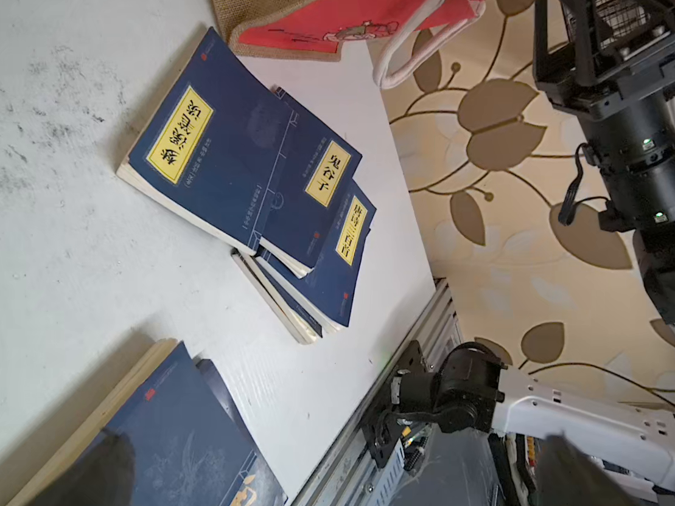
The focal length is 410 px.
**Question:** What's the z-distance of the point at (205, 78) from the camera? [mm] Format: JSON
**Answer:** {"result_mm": 378}

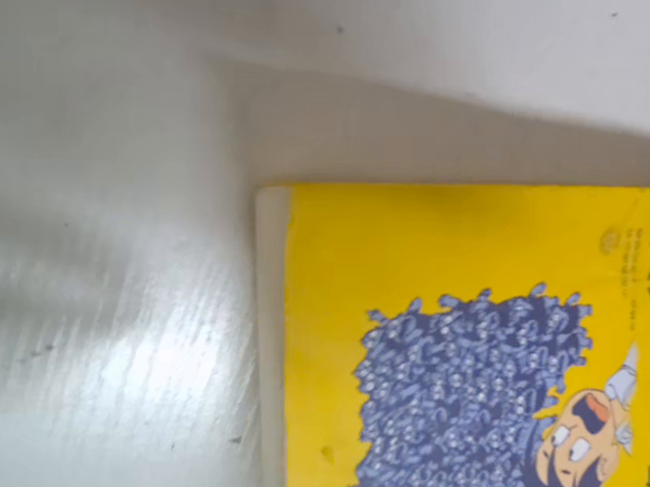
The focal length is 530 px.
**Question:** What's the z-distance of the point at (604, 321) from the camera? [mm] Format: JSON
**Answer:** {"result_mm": 159}

